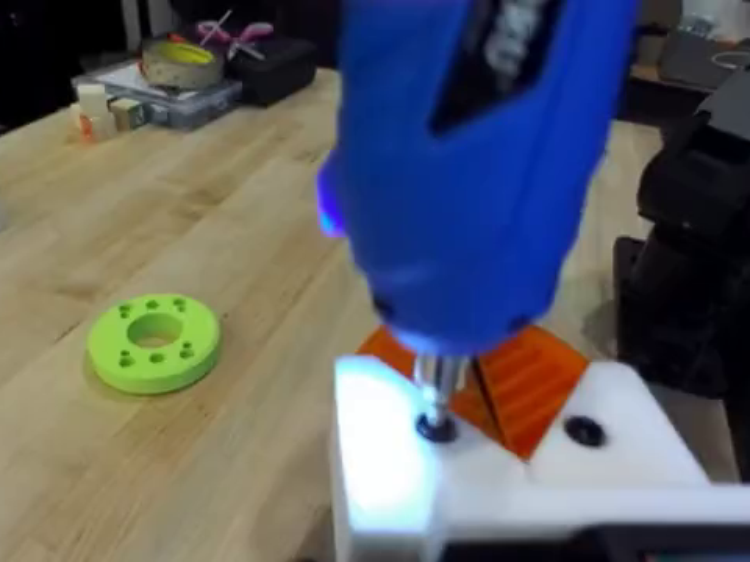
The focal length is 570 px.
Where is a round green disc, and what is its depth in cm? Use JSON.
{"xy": [155, 334], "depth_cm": 41.0}
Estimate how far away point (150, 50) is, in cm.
75.8
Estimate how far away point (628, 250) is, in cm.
53.1
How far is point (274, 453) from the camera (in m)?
0.341
